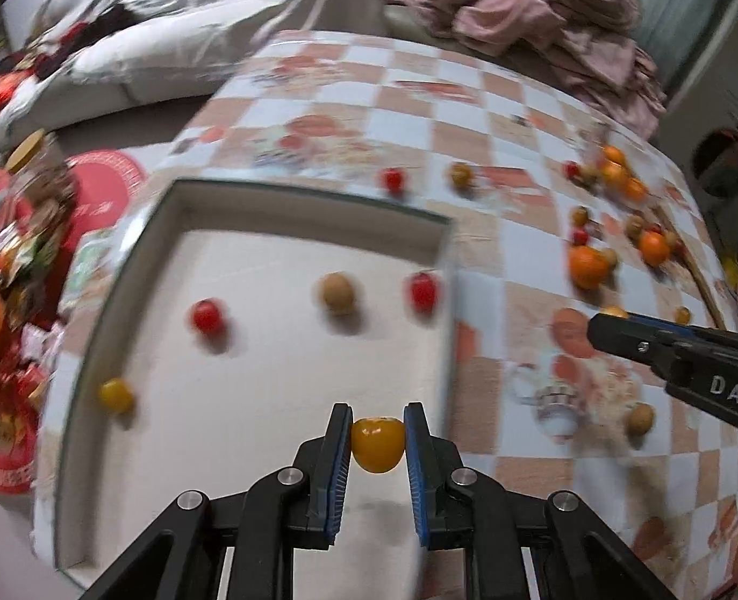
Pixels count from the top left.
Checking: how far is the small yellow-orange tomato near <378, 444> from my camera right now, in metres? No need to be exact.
0.11 m

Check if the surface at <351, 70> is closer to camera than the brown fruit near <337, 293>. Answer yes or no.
no

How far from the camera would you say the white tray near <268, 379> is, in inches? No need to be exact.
7 in

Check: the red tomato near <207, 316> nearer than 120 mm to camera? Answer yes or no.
no

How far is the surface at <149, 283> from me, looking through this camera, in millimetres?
203 mm

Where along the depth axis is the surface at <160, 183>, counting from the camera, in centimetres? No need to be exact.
25 cm

